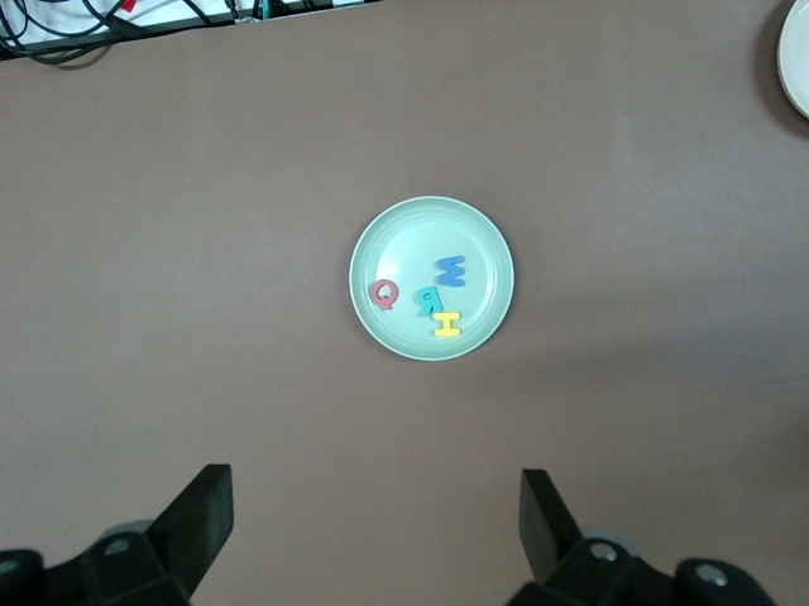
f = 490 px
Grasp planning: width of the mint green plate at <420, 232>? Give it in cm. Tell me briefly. Looks like 20.0cm.
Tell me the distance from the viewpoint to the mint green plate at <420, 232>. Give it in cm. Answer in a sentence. It's about 61.1cm away.
